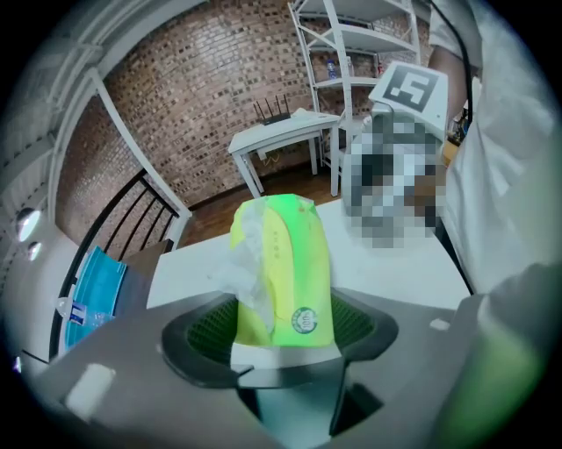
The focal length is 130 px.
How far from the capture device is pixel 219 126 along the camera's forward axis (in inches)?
48.37

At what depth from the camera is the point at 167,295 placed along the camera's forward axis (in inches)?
8.40

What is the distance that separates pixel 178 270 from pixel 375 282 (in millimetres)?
374

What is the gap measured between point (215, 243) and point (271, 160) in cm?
157.5

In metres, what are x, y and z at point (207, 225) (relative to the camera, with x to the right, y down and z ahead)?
(-0.950, 0.033, 1.613)

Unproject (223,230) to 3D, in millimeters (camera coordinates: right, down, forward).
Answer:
(-662, 81, 1479)

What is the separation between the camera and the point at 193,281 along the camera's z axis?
8.71 inches

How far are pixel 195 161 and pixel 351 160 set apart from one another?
190.1 centimetres

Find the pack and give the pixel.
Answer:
[285,268]

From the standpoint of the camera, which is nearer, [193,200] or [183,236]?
[183,236]

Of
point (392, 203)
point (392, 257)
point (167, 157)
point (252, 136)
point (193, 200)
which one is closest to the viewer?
point (392, 203)

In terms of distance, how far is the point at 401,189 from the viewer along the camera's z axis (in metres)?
0.109

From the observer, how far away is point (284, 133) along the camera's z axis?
0.789m

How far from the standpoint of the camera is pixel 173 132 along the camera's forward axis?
1118 mm

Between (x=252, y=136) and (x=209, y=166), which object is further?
(x=209, y=166)

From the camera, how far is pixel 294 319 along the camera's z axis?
88 mm

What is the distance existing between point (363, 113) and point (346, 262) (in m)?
2.257

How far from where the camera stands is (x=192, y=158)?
1411 millimetres
